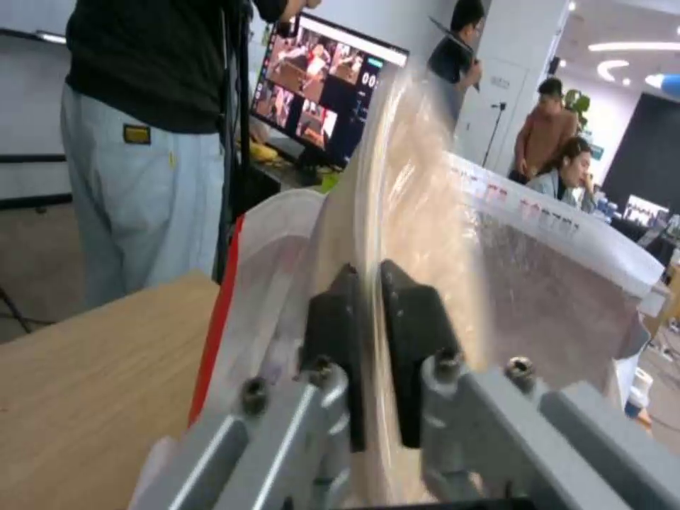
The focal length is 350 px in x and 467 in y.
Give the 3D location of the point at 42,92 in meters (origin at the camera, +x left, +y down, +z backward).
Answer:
(1.670, -0.704, -1.923)

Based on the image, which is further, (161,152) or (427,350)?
(161,152)

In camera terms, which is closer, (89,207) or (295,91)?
(89,207)

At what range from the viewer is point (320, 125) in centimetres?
127.3

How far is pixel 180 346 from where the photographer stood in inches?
20.46

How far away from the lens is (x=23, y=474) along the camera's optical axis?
1.091ft

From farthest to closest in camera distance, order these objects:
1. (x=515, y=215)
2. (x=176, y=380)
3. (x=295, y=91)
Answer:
(x=295, y=91) → (x=176, y=380) → (x=515, y=215)

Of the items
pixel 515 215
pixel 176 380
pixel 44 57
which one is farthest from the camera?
pixel 44 57

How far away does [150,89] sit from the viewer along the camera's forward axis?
2.250ft

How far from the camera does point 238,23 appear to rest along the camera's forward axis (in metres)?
0.860

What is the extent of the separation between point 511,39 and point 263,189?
4.538m

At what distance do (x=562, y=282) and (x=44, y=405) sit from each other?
0.554 meters

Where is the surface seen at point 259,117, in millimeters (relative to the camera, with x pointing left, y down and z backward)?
(316, -424, -1380)

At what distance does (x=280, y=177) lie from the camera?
1.315 meters

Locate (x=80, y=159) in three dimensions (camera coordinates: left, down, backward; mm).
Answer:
(567, -164, -750)

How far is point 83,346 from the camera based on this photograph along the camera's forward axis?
1.535 feet

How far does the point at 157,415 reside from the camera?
16.58 inches

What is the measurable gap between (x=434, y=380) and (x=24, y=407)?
490 millimetres

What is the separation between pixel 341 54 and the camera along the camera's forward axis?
123.5 centimetres

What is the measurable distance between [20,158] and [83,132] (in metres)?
1.784

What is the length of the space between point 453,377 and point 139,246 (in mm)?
857

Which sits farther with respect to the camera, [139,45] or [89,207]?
[89,207]

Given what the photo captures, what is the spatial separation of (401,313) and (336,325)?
2.0 cm
